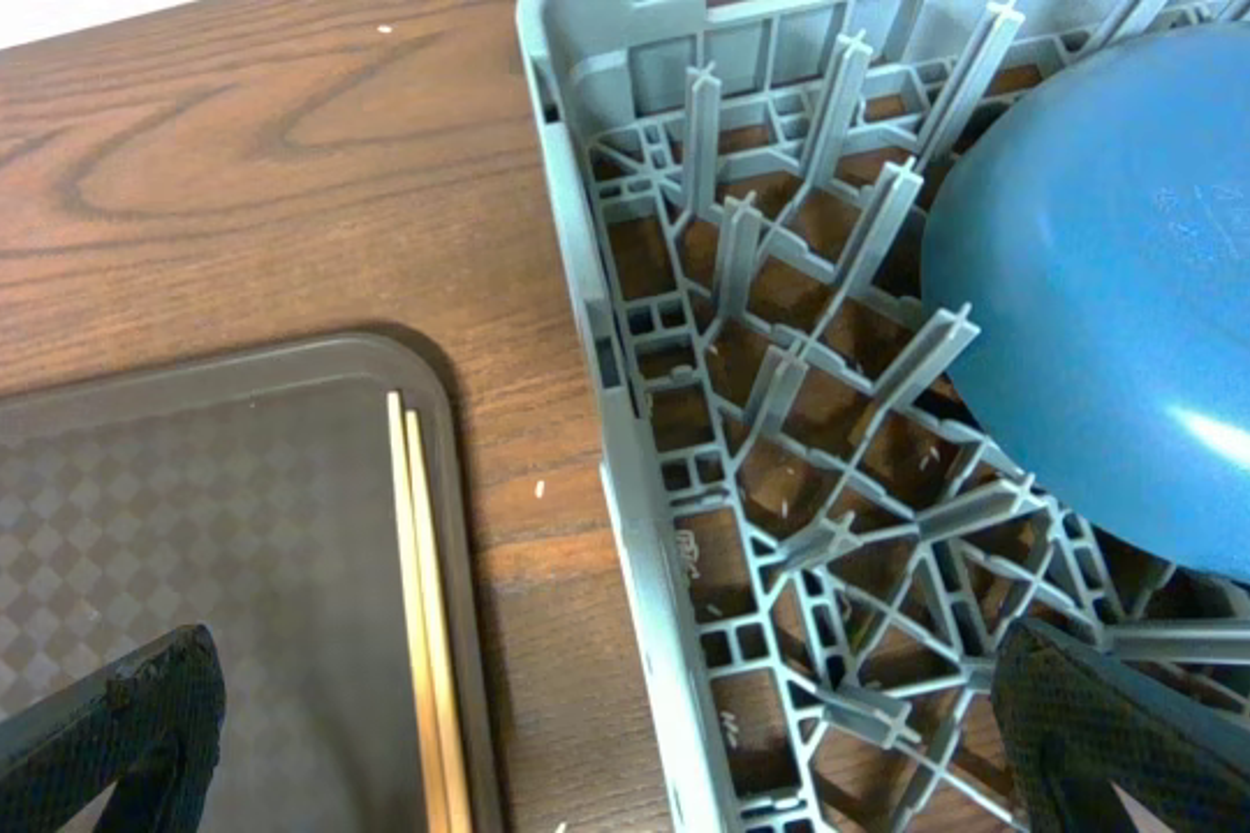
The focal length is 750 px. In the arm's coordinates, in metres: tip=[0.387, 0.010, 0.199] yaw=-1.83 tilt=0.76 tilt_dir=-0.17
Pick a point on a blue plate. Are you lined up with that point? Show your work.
Blue plate: at (1142, 234)
Where the gripper would land if it went straight down: (647, 677)
Offset right in the picture ≈ 0.146 m
Offset up in the picture ≈ 0.125 m
Picture right, in the arm's axes = (cos(yaw), sin(yaw)) = (cos(-1.83), sin(-1.83)) = (-0.256, -0.967)
Picture up, in the arm's axes = (-sin(yaw), cos(yaw)) = (0.967, -0.256)
Move = offset right * picture right + offset up * picture up = 0.146 * (-0.256, -0.967) + 0.125 * (0.967, -0.256) = (0.083, -0.173) m
Target = tip + move = (0.387, 0.010) + (0.083, -0.173) = (0.470, -0.163) m
Length of the move = sqrt(0.083^2 + (-0.173)^2) = 0.192 m
Lined up (within 0.02 m)? 0.192 >= 0.02, so no
